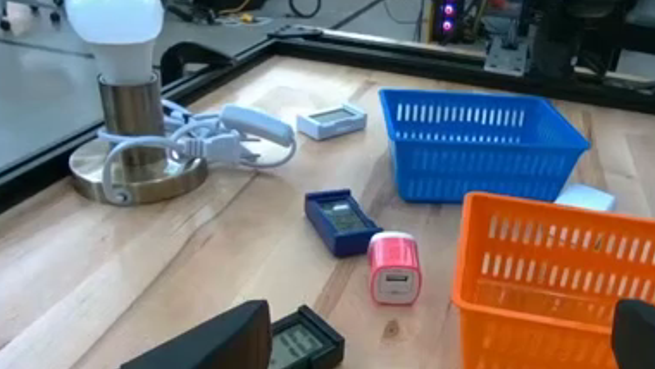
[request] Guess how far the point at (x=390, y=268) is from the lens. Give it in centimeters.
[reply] 31.1 cm, roughly.
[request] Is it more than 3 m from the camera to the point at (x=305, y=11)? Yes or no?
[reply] yes
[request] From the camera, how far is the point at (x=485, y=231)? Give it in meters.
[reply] It's about 0.316 m away.
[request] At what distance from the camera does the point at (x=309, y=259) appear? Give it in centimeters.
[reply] Roughly 36.1 cm from the viewpoint.
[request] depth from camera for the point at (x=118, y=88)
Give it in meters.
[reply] I'd estimate 0.408 m.
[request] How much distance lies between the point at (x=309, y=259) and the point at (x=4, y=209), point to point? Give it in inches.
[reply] 8.4 in
